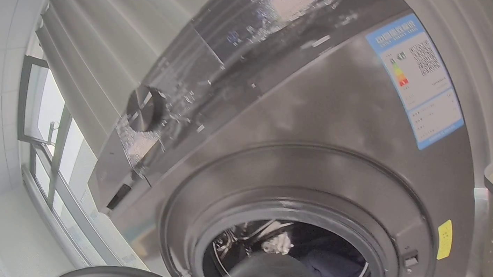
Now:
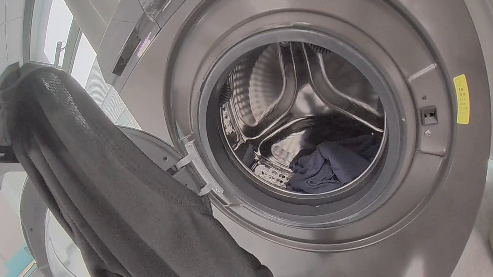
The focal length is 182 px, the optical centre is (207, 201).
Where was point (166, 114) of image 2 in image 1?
[164, 252]
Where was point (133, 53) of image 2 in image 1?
[126, 196]
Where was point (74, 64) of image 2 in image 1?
[66, 144]
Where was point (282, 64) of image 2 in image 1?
hidden
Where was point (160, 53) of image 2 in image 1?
[153, 205]
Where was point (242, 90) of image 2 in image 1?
hidden
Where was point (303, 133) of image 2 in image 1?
[292, 232]
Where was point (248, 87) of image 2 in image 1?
hidden
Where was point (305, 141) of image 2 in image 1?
[294, 239]
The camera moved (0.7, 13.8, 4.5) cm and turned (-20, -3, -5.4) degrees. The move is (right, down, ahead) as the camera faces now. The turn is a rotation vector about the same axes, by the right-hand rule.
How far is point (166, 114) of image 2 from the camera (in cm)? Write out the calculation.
In image 1: (164, 252)
Lens distortion: too large to triangulate
Depth ~ 33.2 cm
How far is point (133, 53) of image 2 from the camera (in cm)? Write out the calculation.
In image 1: (126, 196)
Lens distortion: too large to triangulate
Depth ~ 26.2 cm
